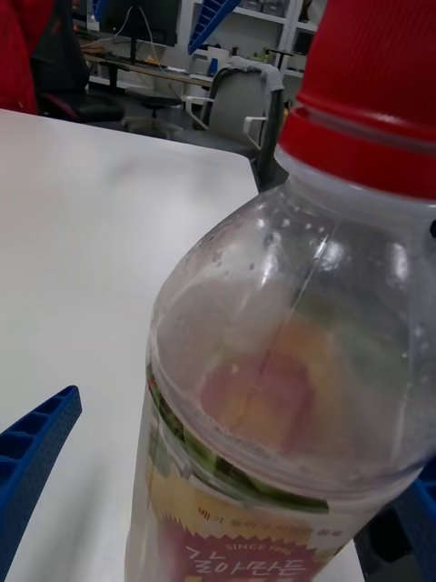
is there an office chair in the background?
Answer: yes, there's a chair behind the table.
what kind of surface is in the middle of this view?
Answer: a plain white tabletop
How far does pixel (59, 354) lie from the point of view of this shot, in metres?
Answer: 0.250 m.
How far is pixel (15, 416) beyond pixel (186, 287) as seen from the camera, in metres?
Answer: 0.138 m.
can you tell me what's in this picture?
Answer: a close-up of a clear plastic bottle with a red cap and a korean label, held near blue gripper fingers at a white table, with chairs and a desk in the background.
